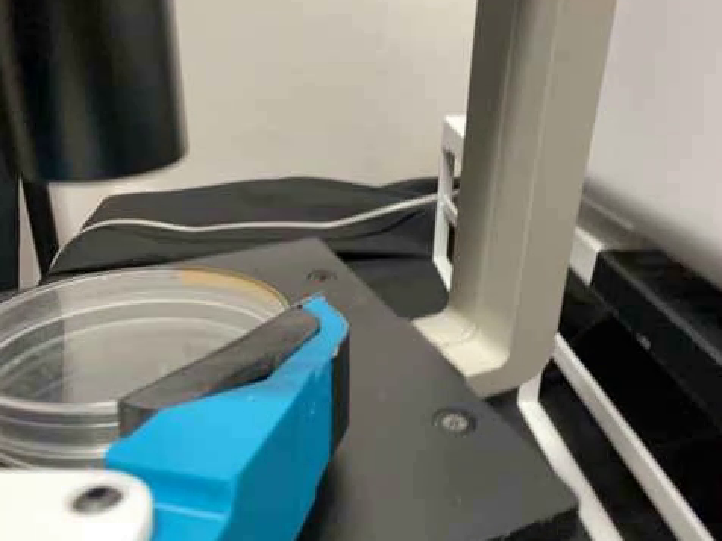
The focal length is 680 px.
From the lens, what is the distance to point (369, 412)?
0.659ft

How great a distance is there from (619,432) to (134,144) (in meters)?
0.291

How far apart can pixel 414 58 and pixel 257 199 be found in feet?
0.888

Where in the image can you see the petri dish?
(117, 349)

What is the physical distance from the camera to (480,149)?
240 mm

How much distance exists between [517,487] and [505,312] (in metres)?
0.078

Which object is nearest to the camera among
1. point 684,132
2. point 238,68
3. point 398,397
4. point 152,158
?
point 152,158

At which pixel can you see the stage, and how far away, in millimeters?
(442, 485), 176 millimeters

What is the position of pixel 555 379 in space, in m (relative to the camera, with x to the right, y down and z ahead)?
(0.138, 0.078, 0.499)

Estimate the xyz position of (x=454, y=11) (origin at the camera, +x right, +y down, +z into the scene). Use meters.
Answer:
(0.116, -0.324, 0.855)

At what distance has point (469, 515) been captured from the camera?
168 millimetres

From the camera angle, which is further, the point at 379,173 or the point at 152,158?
the point at 379,173

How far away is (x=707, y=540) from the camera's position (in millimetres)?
283

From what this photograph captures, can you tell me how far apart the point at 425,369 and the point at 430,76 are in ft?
2.377

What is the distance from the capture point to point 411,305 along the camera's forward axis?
2.126 feet

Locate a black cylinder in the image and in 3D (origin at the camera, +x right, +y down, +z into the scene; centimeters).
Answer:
(78, 44), at (-5.9, -4.7, 14.0)

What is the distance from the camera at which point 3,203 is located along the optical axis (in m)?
0.877

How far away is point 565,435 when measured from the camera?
0.454 m

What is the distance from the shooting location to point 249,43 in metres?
0.831

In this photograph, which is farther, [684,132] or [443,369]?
[684,132]
